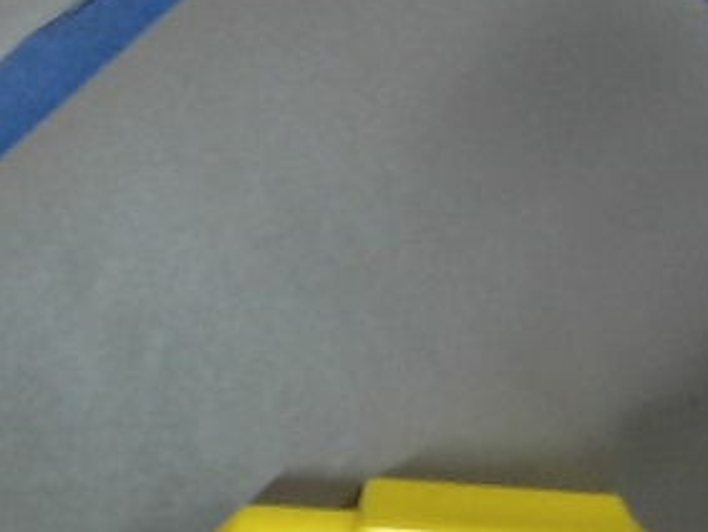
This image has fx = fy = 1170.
### How far into the scene is the point at x=99, y=359, counting from the camera? Use a full sentence.
The camera's distance to the point at x=99, y=359 comes out to 17.4 cm.

### How far is the point at x=44, y=152 to the point at x=396, y=187? Use a full sentence.
The segment joining the point at x=44, y=152 and the point at x=396, y=187 has a length of 5.2 cm.

### What's the camera depth reading for the point at x=44, y=152? Use a full sentence.
Relative to the camera, the point at x=44, y=152 sits at a depth of 17.4 cm.

### What distance is the point at x=81, y=89 from the camera at? Use a full sentence.
In camera coordinates, the point at x=81, y=89 has a depth of 17.4 cm.

### Let me check the distance from the point at x=99, y=359 to the point at x=81, y=89. Use a full sentence.
The direct distance between the point at x=99, y=359 and the point at x=81, y=89 works out to 4.0 cm.

### How far off is the point at x=396, y=187 from whoever took this picture? Tell me briefly.
The depth of the point at x=396, y=187 is 17.2 cm.

